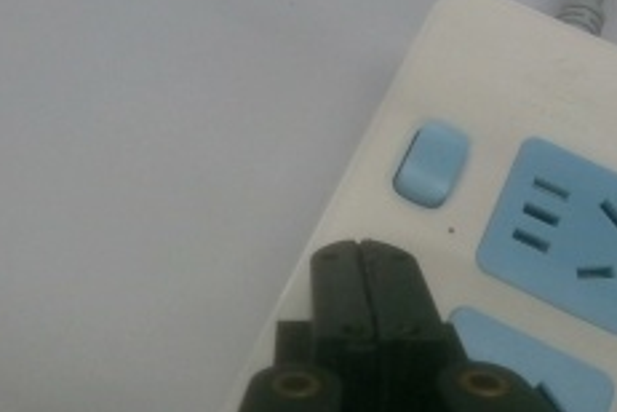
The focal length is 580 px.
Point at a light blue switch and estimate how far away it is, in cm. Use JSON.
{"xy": [428, 164], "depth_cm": 12.6}
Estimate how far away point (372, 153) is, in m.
0.128
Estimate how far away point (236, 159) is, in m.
0.158
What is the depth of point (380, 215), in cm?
12.3
